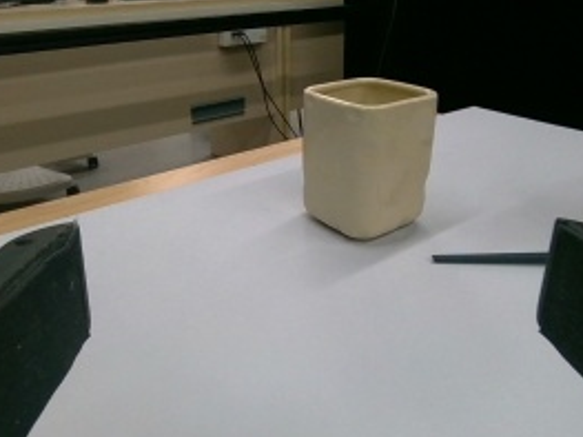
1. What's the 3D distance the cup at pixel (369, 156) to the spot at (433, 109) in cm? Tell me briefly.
About 6.4 cm, straight-line.
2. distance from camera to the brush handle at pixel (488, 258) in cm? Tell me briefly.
Its depth is about 35.3 cm.
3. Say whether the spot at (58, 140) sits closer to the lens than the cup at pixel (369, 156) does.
nope
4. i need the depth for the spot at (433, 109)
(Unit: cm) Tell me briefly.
It's roughly 35.8 cm from the lens.
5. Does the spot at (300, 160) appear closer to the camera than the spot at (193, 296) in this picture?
nope
